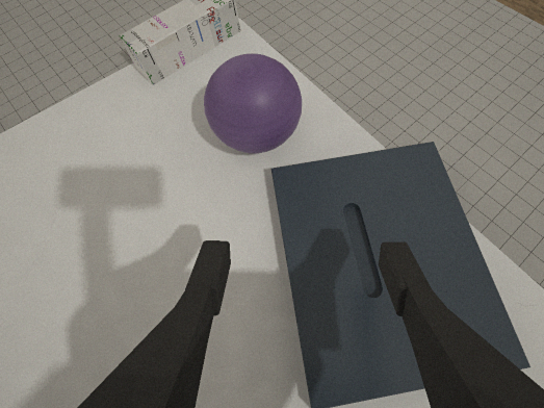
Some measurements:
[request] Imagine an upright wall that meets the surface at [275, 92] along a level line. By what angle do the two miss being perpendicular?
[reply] 38°.
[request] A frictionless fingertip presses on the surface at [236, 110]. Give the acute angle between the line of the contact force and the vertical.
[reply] 48°.
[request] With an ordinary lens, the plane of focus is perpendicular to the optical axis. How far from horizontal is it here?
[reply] 25°.
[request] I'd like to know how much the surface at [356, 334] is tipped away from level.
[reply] 0°.
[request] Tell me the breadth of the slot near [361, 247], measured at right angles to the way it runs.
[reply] 0.9 cm.
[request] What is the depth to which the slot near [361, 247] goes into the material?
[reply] 0.5 cm.
